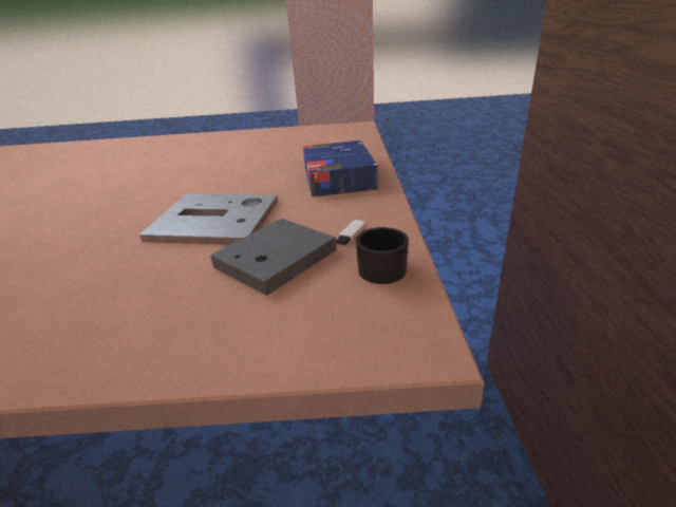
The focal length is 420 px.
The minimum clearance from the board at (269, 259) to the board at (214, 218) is 0.007 m.
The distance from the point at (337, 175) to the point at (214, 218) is 0.174 m.
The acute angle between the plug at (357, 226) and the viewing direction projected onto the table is 30 deg.
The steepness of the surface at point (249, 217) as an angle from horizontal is 2 deg.
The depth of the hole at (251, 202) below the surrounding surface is 0.006 m.
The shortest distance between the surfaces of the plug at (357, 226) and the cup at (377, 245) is 0.038 m.
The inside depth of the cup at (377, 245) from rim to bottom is 0.033 m.
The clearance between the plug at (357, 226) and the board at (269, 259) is 0.009 m.
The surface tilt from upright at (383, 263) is 2 deg.
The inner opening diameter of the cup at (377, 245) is 0.044 m.
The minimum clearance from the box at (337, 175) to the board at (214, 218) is 0.047 m.
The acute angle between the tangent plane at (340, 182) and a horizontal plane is 90 deg.
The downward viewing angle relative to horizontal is 31 deg.
